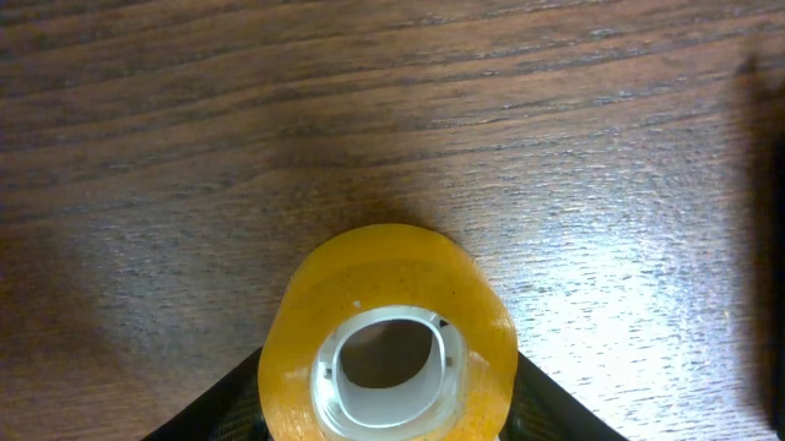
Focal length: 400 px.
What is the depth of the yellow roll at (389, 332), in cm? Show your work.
Real size ≈ 4.6 cm
Edges: (270, 332), (515, 332)
Size in the image = 515 - 270 = 245 px
Distance from the camera = focal length * real size / size in the image = 400 * 4.6 / 245 = 7.5 cm
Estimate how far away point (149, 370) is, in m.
0.10
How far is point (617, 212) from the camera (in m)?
0.09
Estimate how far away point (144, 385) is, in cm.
9.9
